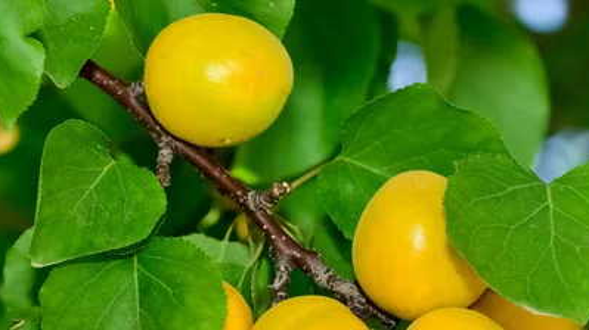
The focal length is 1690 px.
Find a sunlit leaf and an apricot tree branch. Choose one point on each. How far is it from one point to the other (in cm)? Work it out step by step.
Sunlit leaf: at (549, 232), depth ≈ 48.3 cm
Apricot tree branch: at (239, 196), depth ≈ 55.4 cm
Offset in the image plane ≈ 9.4 cm
Depth offset = 55.4 - 48.3 = 7.1 cm
Distance = sqrt(offset in the image plane^2 + depth offset^2) = sqrt(9.4^2 + 7.1^2) = 11.8 cm
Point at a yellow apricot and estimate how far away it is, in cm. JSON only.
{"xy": [411, 249], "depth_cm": 50.4}
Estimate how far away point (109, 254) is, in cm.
51.1
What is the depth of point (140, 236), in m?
0.500
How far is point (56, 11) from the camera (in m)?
0.508
